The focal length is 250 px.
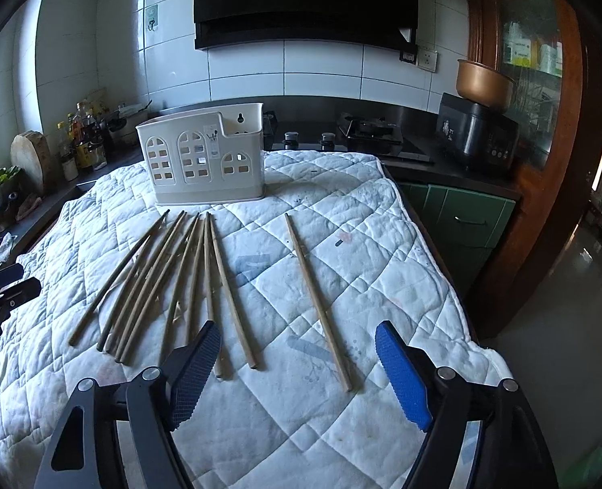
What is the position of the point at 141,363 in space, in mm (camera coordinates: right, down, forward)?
(-135, 99, 161)

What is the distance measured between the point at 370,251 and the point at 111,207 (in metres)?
0.46

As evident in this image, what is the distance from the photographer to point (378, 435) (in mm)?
127

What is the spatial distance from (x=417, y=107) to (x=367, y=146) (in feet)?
1.72

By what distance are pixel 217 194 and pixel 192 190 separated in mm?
41

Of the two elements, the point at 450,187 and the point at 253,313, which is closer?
the point at 253,313

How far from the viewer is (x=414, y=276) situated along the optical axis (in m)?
0.25

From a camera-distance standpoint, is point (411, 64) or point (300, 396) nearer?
point (300, 396)

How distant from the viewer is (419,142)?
0.82m

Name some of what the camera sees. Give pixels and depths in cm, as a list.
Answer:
- rice cooker (477, 135): 57.2 cm
- gas hob (368, 131): 74.7 cm

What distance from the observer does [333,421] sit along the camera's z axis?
13.9cm

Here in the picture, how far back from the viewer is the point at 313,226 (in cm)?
31.6

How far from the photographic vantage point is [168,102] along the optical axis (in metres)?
0.91

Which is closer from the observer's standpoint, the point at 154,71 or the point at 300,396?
the point at 300,396

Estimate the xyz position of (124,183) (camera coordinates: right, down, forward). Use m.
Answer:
(-0.415, -0.152, 0.469)

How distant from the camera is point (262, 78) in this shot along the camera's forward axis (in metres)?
0.88

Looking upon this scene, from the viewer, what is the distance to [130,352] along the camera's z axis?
6.43 inches

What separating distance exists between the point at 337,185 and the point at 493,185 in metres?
0.58
